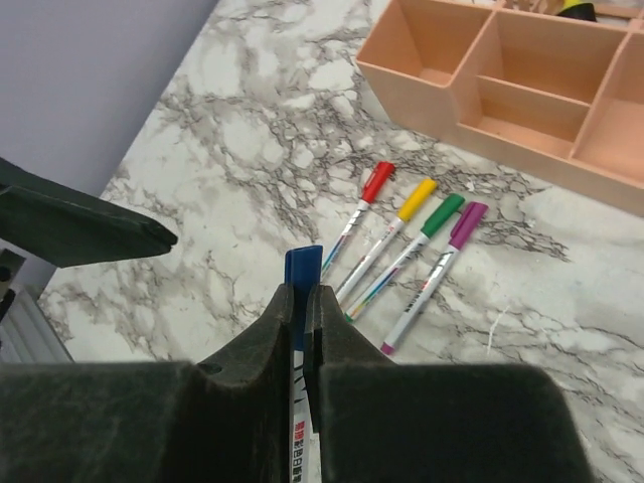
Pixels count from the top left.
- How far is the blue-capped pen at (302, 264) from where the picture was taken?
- About 14 centimetres.
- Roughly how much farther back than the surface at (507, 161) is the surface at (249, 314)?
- About 8 centimetres.
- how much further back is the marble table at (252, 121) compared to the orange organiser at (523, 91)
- About 20 centimetres.
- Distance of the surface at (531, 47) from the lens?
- About 27 centimetres.
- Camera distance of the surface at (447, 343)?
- About 30 centimetres.
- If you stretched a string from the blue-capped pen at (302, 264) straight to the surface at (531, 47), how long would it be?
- About 24 centimetres.
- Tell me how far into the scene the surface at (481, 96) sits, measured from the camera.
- About 30 centimetres.
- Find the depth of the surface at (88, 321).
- About 50 centimetres.
